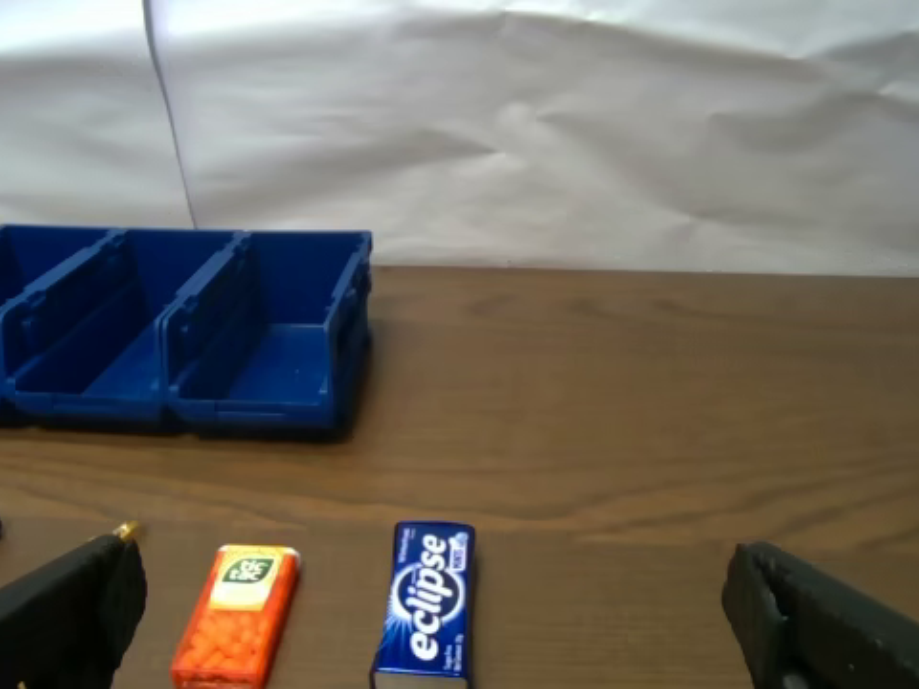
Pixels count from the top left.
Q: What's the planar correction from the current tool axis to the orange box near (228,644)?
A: 9 centimeters to the left and 15 centimeters down.
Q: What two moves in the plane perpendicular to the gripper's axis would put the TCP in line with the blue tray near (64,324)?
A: The in-plane displacement from the gripper axis to the blue tray near (64,324) amounts to 25 centimeters to the left and 10 centimeters down.
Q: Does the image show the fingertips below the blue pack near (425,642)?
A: No.
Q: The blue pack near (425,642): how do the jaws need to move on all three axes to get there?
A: Roughly 1 centimeter to the left, 13 centimeters down and 8 centimeters forward.
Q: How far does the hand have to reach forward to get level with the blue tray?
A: That'd be 29 centimeters.
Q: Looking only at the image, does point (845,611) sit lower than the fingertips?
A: Yes.
